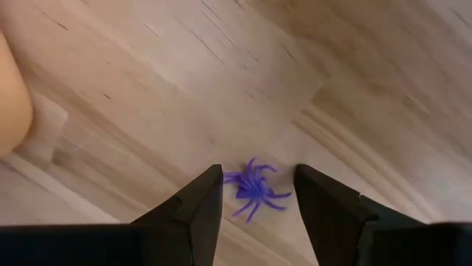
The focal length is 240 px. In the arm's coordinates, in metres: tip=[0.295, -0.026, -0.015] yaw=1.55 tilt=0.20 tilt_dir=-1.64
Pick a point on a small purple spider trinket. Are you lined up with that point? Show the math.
Small purple spider trinket: at (255, 188)
Spot straight below the gripper: (263, 173)
Offset right in the image: about -0.003 m
Offset up in the image: about -0.005 m
Image right, in the arm's axes = (cos(yaw), sin(yaw)) = (cos(1.55), sin(1.55)) = (0.021, 1.000)
Image up, in the arm's axes = (-sin(yaw), cos(yaw)) = (-1.000, 0.021)
Move = offset right * image right + offset up * image up = -0.003 * (0.021, 1.000) + (-0.005) * (-1.000, 0.021) = (0.005, -0.003) m
New position = tip + move = (0.295, -0.026) + (0.005, -0.003) = (0.300, -0.029) m
Distance to move = sqrt(0.005^2 + (-0.003)^2) = 0.006 m
Lined up (within 0.02 m)? 0.006 < 0.02, so yes
